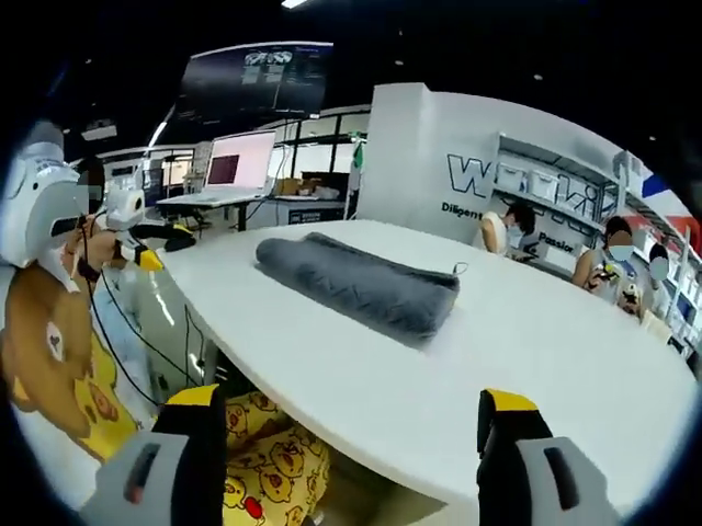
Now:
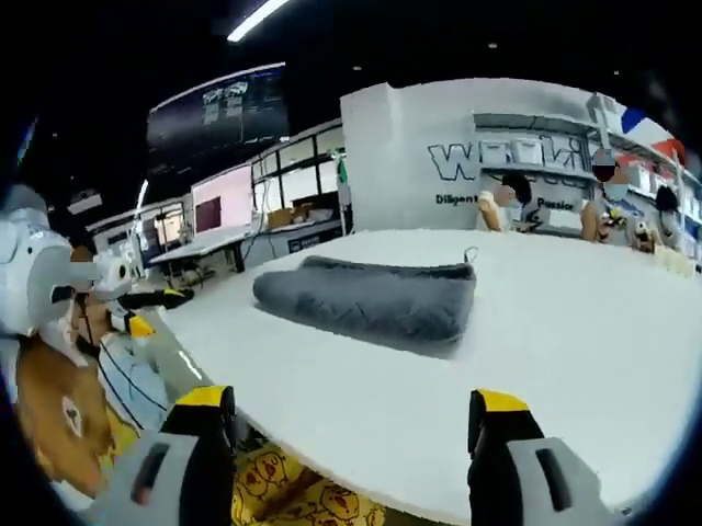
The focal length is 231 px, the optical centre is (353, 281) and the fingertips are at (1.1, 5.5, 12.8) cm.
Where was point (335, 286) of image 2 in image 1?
[335, 265]
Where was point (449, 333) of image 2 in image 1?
[424, 329]
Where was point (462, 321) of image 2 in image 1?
[438, 322]
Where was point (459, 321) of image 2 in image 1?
[435, 322]
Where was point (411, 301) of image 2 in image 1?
[400, 295]
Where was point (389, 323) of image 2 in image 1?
[379, 309]
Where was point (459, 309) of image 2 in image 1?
[438, 312]
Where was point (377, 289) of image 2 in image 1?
[372, 277]
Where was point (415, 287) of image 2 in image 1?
[405, 284]
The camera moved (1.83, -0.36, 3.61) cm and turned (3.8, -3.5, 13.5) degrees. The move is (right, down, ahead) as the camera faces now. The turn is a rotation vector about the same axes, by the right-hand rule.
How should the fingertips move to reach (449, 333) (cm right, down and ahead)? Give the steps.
Same point in image 1: (424, 329)
Lens distortion: small
Corrected for the turn = (424, 329) rotated by (-3.8, 3.5, -13.5) degrees = (452, 326)
Parallax in y = 326 − 333 = -7 px, too small to triangulate
Estimated depth ≈ 22.9 cm
Right of the camera ≈ 10.3 cm
Down from the camera ≈ 5.6 cm
From the fingertips = (right, down, depth) − fingertips = (10.3, 5.6, 22.9) − (1.1, 5.5, 12.8) = (9.2, 0.1, 10.1) cm
Between the fingers? no
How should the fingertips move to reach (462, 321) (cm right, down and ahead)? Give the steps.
Same point in image 1: (438, 322)
Lens distortion: small
Corrected for the turn = (438, 322) rotated by (-3.8, 3.5, -13.5) degrees = (465, 316)
Parallax in y = 316 − 321 = -5 px, too small to triangulate
Estimated depth ≈ 23.4 cm
Right of the camera ≈ 12.1 cm
Down from the camera ≈ 4.4 cm
From the fingertips = (right, down, depth) − fingertips = (12.1, 4.4, 23.4) − (1.1, 5.5, 12.8) = (11.0, -1.1, 10.6) cm
Between the fingers? no
